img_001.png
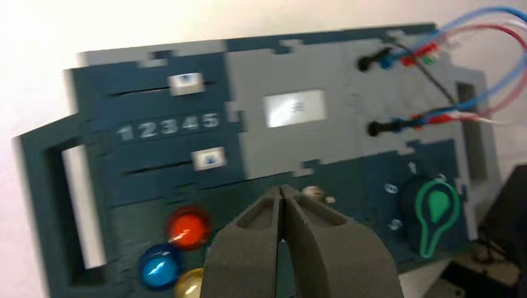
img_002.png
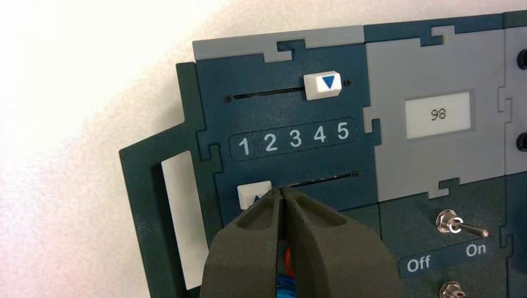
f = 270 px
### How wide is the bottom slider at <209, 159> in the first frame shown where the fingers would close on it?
1.5 cm

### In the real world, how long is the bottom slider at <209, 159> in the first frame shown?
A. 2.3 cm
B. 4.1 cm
A

